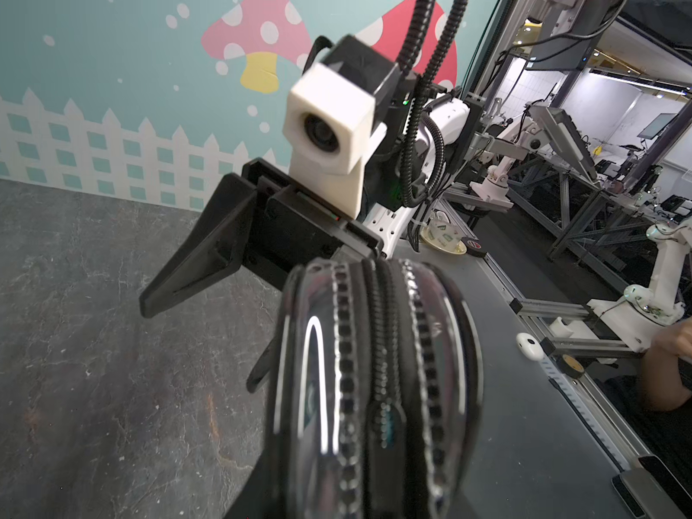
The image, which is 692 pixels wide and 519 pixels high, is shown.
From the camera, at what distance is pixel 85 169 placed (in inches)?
24.16

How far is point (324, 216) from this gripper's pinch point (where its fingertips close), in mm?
112

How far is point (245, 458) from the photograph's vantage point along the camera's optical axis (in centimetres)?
34.4

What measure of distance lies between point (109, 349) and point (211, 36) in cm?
50.6

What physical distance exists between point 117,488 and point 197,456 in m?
0.07

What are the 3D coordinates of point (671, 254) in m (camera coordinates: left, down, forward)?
(-0.794, -0.010, 0.698)

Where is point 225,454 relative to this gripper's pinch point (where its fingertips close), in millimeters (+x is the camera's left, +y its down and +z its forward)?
(140, 161, 244)

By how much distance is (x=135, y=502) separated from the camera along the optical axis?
0.29 meters

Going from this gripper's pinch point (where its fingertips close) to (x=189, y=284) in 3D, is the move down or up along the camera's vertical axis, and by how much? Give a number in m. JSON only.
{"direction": "up", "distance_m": 0.036}

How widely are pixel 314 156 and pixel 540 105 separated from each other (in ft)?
2.41

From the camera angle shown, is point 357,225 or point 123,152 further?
point 123,152

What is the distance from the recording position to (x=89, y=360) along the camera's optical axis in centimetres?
37.0

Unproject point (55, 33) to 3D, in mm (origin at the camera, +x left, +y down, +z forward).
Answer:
(488, -355, 483)

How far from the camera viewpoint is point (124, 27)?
0.49 m

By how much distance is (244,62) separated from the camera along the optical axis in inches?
21.39

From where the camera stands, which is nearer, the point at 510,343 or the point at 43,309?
the point at 43,309

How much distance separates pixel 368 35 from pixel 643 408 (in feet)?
3.16

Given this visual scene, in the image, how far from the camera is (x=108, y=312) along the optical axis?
424 millimetres

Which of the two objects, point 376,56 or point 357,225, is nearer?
point 376,56

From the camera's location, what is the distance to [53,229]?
1.656 ft

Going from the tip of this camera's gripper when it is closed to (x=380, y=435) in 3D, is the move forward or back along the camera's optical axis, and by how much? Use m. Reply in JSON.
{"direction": "back", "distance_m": 0.041}

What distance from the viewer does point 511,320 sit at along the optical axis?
69.7cm

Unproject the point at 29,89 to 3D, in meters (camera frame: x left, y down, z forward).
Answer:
(0.570, -0.287, 0.523)

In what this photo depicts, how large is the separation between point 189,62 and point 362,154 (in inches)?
22.91

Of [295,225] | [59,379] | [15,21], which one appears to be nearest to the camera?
[295,225]

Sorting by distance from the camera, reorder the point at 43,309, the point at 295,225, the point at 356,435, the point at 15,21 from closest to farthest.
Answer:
the point at 356,435, the point at 295,225, the point at 43,309, the point at 15,21

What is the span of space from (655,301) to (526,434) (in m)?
0.54
